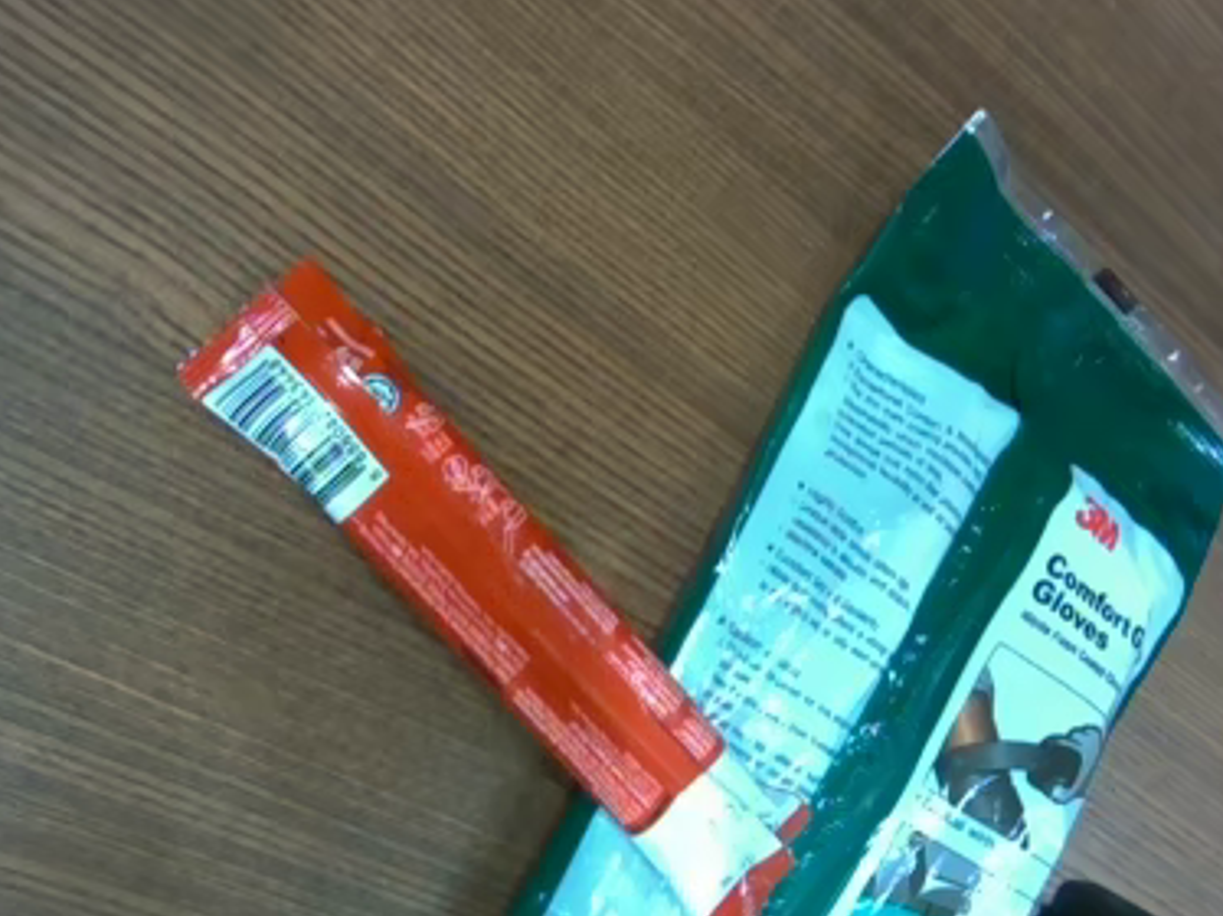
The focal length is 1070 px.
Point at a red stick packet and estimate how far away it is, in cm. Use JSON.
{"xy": [295, 374], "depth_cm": 19.3}
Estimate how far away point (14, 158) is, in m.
0.176
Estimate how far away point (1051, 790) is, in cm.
25.4
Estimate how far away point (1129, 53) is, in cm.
26.3
